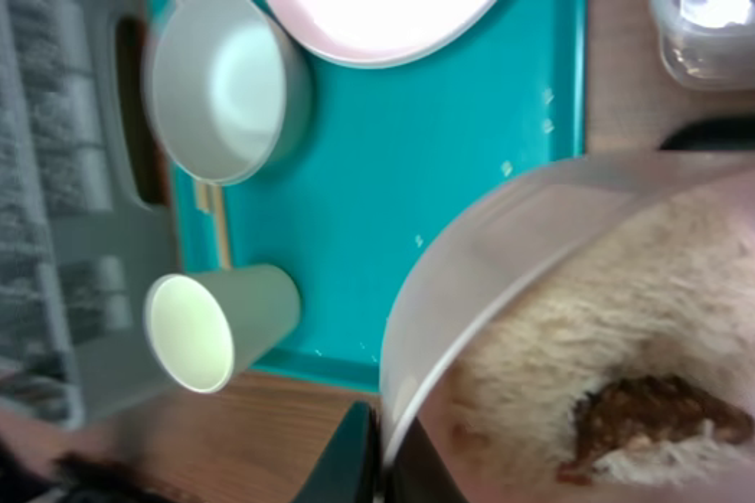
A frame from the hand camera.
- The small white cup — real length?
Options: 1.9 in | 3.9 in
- 3.9 in
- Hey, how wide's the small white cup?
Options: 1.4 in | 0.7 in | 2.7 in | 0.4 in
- 2.7 in
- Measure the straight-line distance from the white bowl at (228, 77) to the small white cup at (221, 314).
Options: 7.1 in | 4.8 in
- 7.1 in
